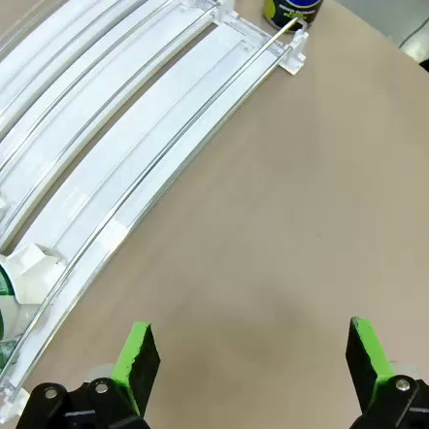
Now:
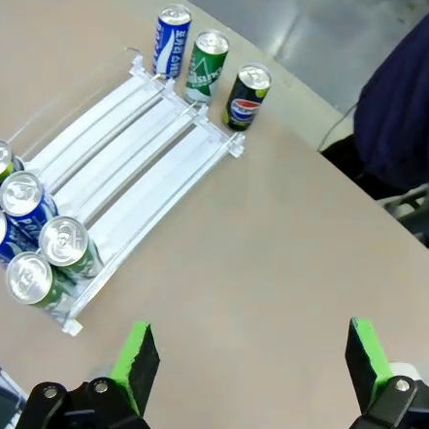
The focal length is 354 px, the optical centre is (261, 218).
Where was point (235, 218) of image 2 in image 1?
[299, 184]
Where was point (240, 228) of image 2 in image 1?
[309, 202]
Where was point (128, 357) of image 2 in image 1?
on the gripper
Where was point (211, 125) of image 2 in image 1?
[244, 23]
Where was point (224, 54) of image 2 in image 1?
out of view
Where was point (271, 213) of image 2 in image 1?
[362, 170]
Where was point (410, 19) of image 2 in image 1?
out of view
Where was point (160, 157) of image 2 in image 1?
[155, 81]
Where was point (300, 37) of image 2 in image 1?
out of view
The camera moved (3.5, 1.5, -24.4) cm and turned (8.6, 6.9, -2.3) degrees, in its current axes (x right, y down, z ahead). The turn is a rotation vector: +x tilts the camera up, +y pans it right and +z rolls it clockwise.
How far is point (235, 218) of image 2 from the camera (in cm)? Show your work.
Match in image 1: (299, 184)
Lens distortion: small
Without the rotation = (299, 184) rotated by (-8.6, -6.9, 2.3) degrees = (256, 238)
Shift in x = 256 − 235 = 21 px
Pixels from centre = 256 − 261 = -5 px
Depth = (focal length × move right − pixels from centre × move ahead) ÷ shift = (354 × 3.5 − (-5) × (-24.4)) ÷ 21 = (1239 − 122) ÷ 21 = 1117 ÷ 21 = 53.2 cm
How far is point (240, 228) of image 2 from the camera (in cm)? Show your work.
Match in image 1: (309, 202)
Lens distortion: small
Without the rotation = (309, 202) rotated by (-8.6, -6.9, 2.3) degrees = (266, 256)
Shift in y = 256 − 228 = 28 px
Pixels from centre = 256 − 218 = 38 px
Depth = (focal length × move down − pixels from centre × move ahead) ÷ shift = (354 × 1.5 − 38 × (-24.4)) ÷ 28 = (531 − (-927.2)) ÷ 28 = 1458.2 ÷ 28 = 52.1 cm
